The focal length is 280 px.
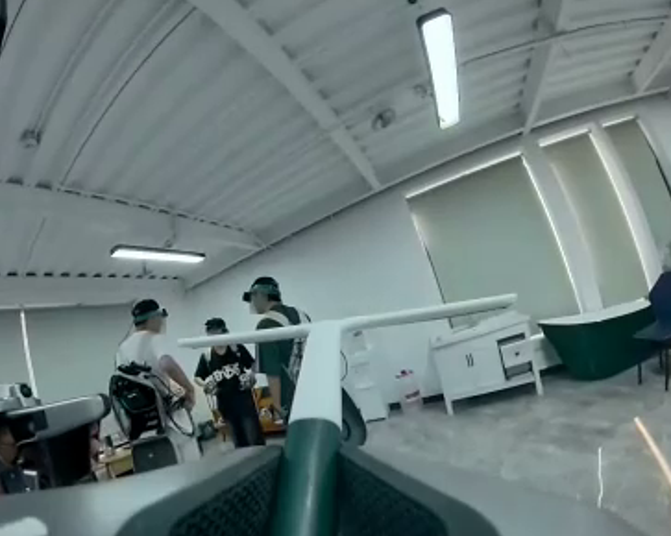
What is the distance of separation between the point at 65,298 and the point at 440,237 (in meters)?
4.86

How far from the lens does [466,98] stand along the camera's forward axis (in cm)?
239.8

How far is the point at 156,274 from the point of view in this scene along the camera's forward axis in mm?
3925

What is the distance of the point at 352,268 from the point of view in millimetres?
3573

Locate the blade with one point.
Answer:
[346, 328]

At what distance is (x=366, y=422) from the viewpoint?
9.831 ft

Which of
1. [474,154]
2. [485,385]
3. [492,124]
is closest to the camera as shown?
[485,385]

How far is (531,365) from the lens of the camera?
231.6 centimetres

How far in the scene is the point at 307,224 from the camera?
11.946ft

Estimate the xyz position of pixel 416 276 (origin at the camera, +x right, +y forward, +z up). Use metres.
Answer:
(0.975, 3.305, -0.089)

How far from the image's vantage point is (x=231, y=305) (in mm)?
4152

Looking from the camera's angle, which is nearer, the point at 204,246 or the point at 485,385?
the point at 485,385

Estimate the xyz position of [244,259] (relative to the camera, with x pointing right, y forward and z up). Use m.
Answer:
(-1.382, 4.145, 0.145)

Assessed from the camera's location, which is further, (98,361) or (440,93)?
(98,361)

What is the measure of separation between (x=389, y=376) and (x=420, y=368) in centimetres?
39.5

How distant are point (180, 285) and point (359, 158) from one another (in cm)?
371.2

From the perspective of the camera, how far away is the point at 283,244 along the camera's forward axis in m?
3.94

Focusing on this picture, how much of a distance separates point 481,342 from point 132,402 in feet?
9.29
